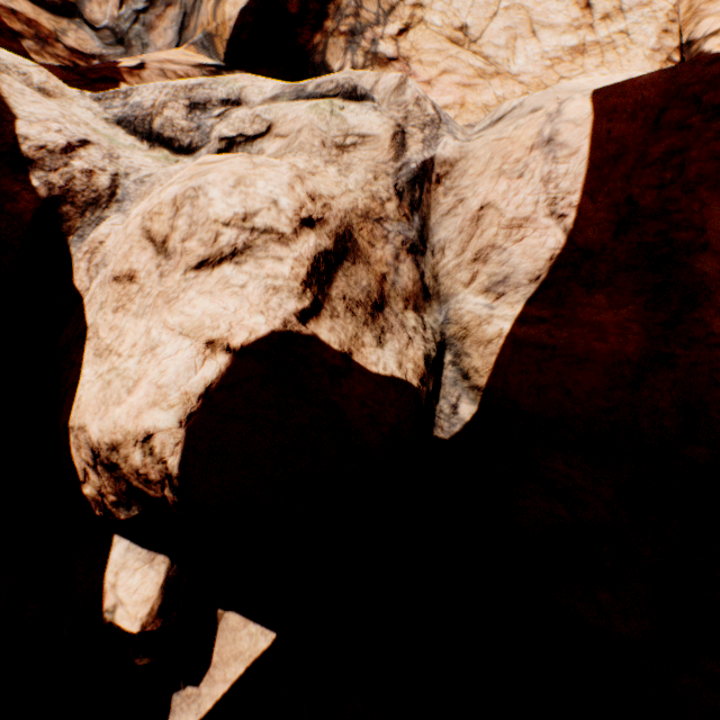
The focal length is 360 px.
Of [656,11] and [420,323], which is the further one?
[656,11]

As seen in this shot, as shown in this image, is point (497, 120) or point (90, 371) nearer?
point (90, 371)

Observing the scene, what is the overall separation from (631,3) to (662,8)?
1.11 meters

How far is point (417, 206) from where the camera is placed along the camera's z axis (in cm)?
377

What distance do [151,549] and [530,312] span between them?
392cm

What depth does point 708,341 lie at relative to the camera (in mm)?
2264

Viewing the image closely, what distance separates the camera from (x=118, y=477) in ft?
8.97

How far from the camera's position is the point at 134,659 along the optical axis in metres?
3.19

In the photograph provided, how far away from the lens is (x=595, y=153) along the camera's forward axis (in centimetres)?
287

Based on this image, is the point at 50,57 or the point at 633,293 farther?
the point at 50,57

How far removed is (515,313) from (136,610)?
161 inches

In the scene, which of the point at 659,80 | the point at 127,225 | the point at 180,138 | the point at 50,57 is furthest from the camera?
the point at 50,57

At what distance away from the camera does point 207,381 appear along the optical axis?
7.63 ft

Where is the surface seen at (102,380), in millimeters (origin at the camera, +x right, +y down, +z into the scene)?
(-2050, 166, 2871)

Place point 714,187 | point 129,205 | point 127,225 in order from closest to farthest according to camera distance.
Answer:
point 714,187
point 127,225
point 129,205

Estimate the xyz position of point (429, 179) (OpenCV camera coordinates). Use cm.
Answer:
(76, -199, 397)

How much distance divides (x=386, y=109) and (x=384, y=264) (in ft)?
7.46

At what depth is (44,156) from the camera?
4.52 metres

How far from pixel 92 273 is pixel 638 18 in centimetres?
1849

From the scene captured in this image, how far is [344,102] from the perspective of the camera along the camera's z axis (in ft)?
14.2

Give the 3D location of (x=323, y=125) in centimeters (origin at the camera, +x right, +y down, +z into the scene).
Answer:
(-43, -278, 427)

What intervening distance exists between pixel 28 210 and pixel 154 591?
4537 mm

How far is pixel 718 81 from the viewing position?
240 cm
